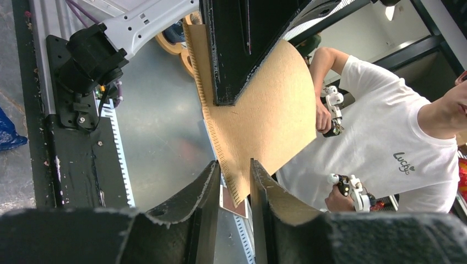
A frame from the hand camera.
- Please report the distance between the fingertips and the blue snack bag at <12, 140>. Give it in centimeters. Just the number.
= 36.1
